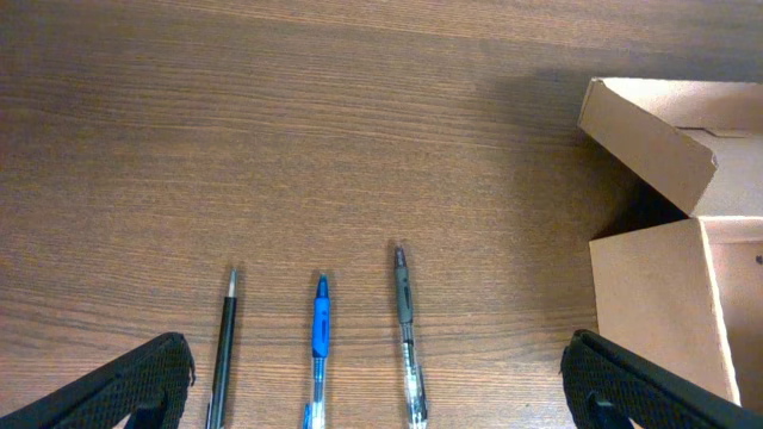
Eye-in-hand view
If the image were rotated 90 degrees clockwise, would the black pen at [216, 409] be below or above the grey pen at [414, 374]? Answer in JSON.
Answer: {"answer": "above"}
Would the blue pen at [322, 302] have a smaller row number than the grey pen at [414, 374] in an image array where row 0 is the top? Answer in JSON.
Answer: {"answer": "yes"}
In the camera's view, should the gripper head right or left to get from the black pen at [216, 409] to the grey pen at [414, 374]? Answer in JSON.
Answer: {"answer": "right"}
